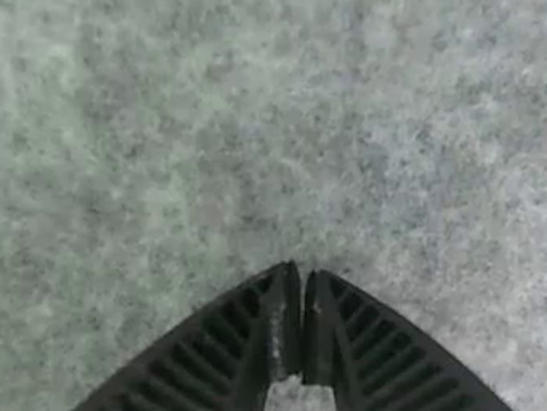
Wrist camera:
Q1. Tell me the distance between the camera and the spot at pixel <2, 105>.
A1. The depth is 11.3 centimeters.

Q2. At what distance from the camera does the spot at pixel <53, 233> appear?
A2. Somewhere near 11.7 centimeters.

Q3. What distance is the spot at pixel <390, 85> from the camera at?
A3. Estimated at 11.9 centimeters.

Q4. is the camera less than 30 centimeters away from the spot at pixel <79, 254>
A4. Yes.

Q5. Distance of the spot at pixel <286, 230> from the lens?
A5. Around 12.2 centimeters.

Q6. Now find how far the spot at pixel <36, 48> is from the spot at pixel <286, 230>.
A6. That's roughly 4.8 centimeters.

